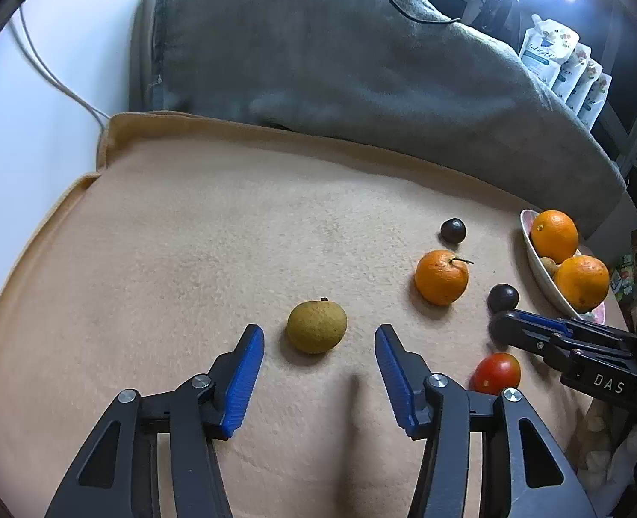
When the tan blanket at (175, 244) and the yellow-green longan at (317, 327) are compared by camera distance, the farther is the tan blanket.
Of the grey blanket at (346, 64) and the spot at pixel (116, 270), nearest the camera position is the spot at pixel (116, 270).
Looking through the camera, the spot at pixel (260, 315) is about 13.4 cm away.
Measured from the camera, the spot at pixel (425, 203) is 23.8 cm away.
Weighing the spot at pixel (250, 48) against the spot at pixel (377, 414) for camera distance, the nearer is the spot at pixel (377, 414).
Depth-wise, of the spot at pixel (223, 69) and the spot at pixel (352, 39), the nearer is the spot at pixel (352, 39).
